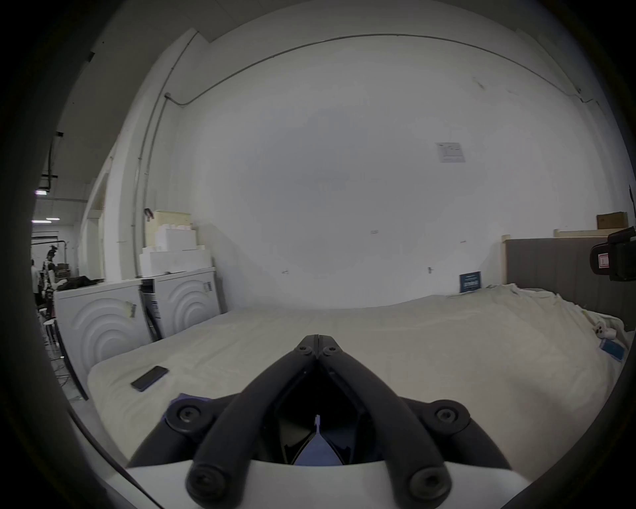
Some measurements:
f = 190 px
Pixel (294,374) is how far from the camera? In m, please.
Around 0.070 m.
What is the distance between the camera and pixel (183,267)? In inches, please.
43.4 in, roughly.
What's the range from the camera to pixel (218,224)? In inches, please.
Somewhere near 57.9 in.
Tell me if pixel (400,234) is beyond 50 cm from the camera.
Yes
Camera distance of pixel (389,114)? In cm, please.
Pixel (389,114) sits about 107.3 cm away.
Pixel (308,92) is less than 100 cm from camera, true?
No
